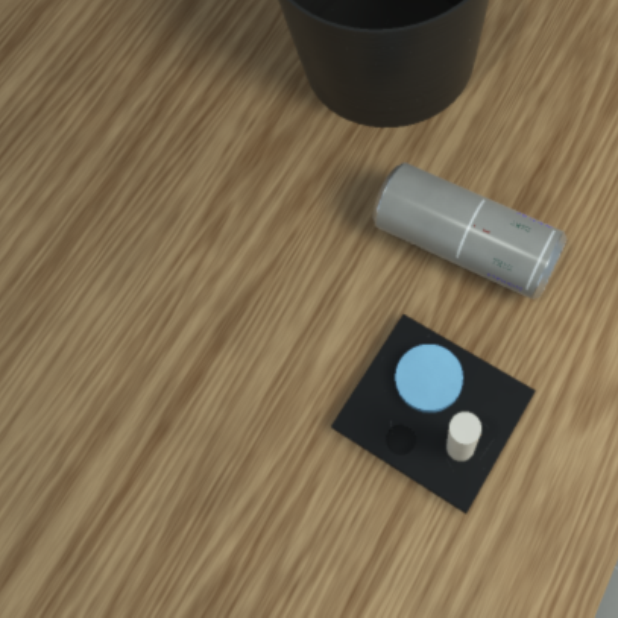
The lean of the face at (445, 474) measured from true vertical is 90°.
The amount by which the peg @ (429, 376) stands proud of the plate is 0.8cm.
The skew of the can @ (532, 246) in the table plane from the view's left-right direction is 30°.
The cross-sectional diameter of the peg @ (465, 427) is 1.9cm.
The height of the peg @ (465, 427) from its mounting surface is 7.0cm.
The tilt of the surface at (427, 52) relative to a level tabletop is 86°.
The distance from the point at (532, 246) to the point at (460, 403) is 11.8cm.
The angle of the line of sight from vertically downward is 20°.
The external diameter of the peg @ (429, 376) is 4.6cm.
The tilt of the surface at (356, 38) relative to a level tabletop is 88°.
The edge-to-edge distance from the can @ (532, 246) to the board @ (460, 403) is 4.9cm.
